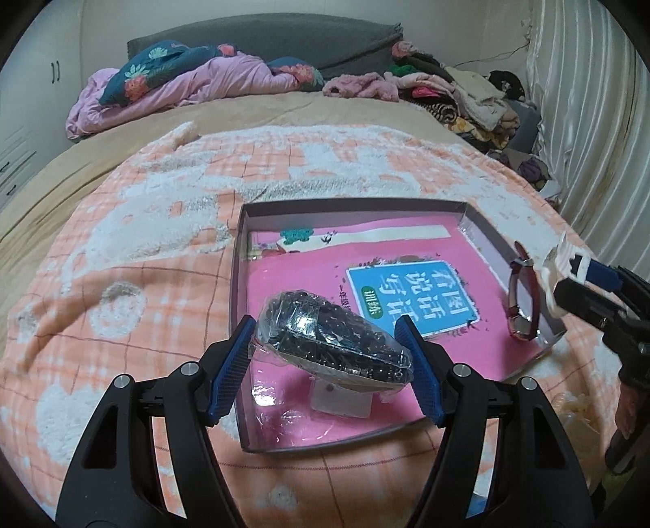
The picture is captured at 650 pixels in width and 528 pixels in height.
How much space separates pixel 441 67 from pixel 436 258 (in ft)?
6.346

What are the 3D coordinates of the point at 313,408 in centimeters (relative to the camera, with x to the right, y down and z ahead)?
(-0.7, 10.1, 14.7)

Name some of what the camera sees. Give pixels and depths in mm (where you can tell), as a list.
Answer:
- bagged bead string (331, 339)
- watch (521, 300): 223 mm

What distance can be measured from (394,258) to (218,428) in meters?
0.226

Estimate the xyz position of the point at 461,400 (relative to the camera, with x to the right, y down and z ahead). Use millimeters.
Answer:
(40, 42, 57)

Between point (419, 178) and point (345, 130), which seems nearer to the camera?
point (419, 178)

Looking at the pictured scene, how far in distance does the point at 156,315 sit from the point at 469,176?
0.616 metres

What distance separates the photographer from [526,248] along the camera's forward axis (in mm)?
307

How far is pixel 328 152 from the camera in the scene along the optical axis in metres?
0.467

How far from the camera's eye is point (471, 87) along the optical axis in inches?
46.41

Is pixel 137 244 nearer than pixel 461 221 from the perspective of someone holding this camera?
Yes

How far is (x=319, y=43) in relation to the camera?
129.0cm

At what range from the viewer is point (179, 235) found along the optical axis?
253 millimetres

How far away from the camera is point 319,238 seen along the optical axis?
0.273 m

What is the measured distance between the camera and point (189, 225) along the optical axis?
0.266 meters

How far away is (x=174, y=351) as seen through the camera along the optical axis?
0.163m

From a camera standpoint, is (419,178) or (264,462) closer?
(264,462)

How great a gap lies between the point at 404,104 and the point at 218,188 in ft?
4.114
